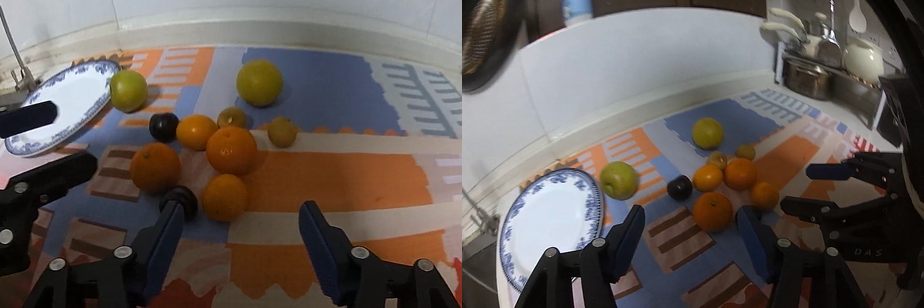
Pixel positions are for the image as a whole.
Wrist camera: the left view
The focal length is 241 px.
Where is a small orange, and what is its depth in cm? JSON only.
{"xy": [225, 196], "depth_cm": 15.6}
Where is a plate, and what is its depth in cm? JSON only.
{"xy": [78, 102], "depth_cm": 28.0}
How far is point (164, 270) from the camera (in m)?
0.081
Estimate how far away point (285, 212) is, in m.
0.172
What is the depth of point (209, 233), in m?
0.162
